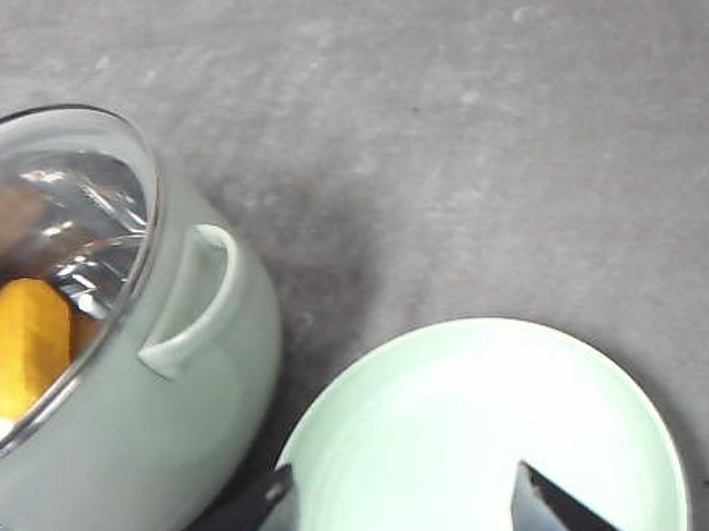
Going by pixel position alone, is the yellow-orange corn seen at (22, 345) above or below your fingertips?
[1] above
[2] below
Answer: 1
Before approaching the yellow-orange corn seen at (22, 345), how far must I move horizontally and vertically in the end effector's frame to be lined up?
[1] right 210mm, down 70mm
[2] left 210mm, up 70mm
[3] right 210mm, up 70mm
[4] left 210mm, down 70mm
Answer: 4
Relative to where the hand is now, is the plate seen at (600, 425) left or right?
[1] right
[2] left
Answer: 1
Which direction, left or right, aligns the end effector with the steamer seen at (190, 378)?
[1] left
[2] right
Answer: 1
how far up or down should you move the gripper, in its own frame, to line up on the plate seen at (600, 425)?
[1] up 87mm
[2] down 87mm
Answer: 2
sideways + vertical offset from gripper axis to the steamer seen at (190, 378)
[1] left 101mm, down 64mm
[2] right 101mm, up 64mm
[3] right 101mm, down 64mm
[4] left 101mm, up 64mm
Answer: 1
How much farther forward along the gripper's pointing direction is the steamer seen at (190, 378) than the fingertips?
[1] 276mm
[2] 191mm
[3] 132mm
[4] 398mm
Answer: 2
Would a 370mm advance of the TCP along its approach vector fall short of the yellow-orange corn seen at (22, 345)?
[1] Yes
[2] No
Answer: 2
